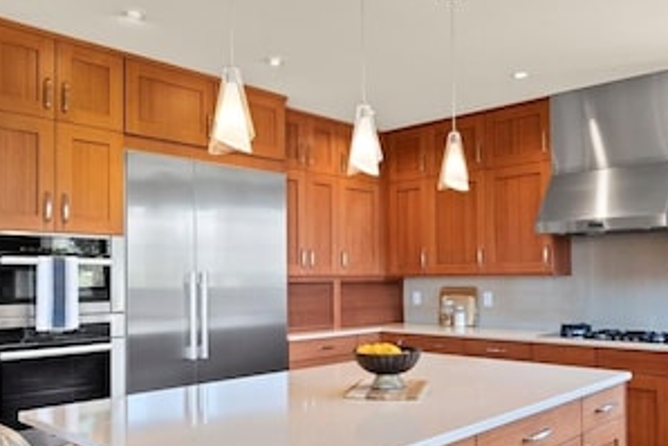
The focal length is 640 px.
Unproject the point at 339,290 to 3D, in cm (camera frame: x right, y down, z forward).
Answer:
(7, 57, 529)

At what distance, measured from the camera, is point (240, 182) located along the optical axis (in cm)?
417

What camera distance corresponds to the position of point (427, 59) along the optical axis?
376 centimetres

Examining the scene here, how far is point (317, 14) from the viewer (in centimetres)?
317

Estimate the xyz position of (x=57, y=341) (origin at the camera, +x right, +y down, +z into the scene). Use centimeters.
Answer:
(-139, 62, 335)

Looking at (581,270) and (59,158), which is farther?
(581,270)

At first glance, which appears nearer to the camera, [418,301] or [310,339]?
[310,339]

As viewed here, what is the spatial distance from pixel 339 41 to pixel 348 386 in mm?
1959

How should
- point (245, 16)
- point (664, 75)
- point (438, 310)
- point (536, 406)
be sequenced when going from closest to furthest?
1. point (536, 406)
2. point (245, 16)
3. point (664, 75)
4. point (438, 310)

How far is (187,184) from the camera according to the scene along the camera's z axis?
155 inches

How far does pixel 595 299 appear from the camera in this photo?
14.2 ft

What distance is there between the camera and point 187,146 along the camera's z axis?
13.1 ft

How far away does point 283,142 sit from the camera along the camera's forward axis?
4539mm

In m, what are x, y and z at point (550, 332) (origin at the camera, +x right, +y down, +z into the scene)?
(1.59, 0.81, 4.46)

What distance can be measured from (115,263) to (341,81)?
1789mm

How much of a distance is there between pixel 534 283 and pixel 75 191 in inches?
125

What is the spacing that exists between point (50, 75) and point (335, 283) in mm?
2586

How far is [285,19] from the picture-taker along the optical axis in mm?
3232

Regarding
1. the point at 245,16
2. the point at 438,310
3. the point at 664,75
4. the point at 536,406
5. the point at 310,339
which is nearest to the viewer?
the point at 536,406

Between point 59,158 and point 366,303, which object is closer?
point 59,158

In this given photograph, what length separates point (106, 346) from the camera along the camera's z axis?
11.5 feet

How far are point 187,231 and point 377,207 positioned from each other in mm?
2011

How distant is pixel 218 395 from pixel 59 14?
206 cm
